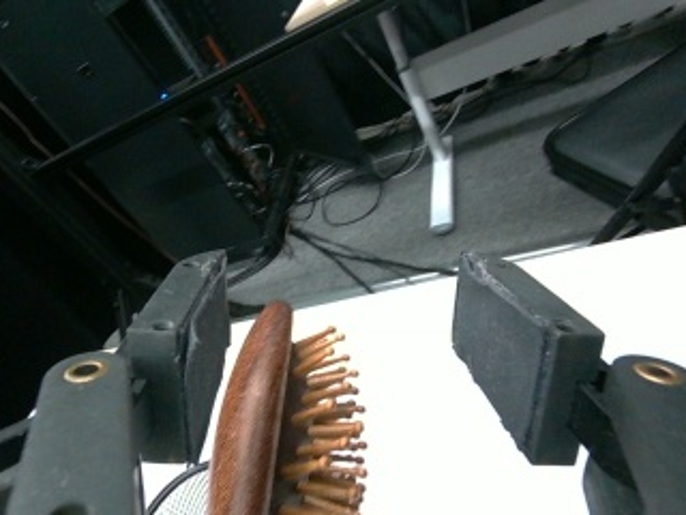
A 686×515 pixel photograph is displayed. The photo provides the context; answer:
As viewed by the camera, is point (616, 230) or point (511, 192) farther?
point (511, 192)

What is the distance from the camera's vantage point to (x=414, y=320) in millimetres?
409

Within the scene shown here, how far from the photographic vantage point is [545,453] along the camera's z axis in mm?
77

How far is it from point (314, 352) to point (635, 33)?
6.891 feet

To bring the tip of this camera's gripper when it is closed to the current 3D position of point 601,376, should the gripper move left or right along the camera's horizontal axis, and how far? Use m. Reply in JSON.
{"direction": "right", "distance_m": 0.040}

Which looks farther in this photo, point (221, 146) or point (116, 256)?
point (221, 146)

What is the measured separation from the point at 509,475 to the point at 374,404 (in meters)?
0.10

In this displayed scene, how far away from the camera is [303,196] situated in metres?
2.00

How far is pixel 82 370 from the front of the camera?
2.53 inches

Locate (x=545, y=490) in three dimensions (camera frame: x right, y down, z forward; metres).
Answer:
(0.107, 0.124, 0.258)

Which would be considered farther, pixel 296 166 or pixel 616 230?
pixel 296 166

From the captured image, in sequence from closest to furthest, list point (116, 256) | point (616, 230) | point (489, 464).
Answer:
point (489, 464) < point (616, 230) < point (116, 256)

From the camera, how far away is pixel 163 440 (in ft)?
0.24

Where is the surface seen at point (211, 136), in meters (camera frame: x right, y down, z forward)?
(-0.505, -0.463, 1.741)

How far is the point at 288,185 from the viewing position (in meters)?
1.96

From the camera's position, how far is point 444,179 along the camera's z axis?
159.1 cm

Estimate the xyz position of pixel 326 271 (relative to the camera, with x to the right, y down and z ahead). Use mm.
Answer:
(-58, 47, 1580)

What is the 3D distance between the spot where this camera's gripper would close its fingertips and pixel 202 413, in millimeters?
45

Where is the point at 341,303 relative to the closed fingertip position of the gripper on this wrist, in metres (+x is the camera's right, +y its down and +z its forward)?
(-0.001, 0.039, 0.350)

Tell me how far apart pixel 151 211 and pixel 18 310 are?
524 mm

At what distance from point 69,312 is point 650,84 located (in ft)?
5.31

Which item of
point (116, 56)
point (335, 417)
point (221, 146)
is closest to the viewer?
point (335, 417)

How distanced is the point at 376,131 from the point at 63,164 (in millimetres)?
1289

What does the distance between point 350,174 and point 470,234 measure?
2.362 ft

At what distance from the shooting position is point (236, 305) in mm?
1661

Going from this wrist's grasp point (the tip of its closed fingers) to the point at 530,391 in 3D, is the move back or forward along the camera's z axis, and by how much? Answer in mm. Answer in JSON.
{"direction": "back", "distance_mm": 35}

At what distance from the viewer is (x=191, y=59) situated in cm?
172.6
